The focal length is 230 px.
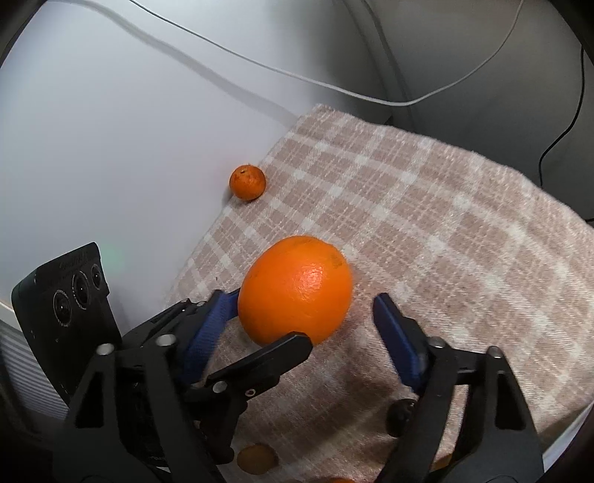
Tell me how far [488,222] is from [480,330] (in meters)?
0.070

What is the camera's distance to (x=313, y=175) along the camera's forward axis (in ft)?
0.702

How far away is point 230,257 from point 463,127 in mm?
363

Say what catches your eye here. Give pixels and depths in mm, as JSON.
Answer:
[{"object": "checked cloth", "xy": [427, 223], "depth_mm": 140}, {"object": "big orange", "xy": [295, 288], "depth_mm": 110}]

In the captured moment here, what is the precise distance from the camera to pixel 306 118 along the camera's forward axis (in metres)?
0.250

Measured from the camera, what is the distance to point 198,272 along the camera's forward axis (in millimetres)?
238

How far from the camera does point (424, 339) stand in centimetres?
7.4

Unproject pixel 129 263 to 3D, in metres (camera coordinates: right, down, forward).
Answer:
(-0.200, 0.035, 0.215)

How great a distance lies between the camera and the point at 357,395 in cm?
11.6

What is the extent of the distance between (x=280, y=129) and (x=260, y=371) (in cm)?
25.6

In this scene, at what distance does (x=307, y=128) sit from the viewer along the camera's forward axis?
243 mm

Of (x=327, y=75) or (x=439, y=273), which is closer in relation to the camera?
(x=439, y=273)

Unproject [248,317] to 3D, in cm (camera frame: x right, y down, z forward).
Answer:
(-2.7, 4.5, 11.6)

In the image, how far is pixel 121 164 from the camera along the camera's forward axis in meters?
0.165

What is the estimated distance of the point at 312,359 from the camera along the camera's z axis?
0.461 ft

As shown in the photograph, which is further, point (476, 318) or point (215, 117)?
point (215, 117)

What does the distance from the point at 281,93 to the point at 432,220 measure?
215 mm

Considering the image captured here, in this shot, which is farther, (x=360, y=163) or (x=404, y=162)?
(x=360, y=163)
